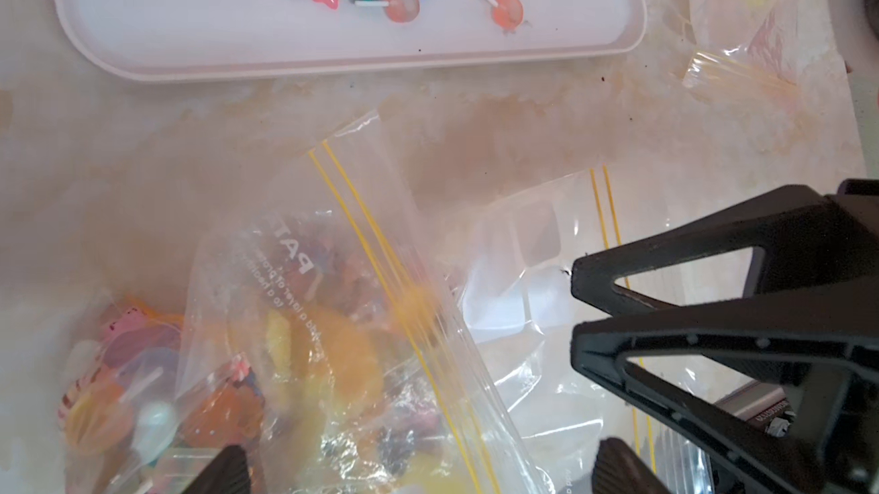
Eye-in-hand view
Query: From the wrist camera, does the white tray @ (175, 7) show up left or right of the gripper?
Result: left
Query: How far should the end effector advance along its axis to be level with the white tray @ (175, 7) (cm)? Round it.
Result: approx. 19 cm
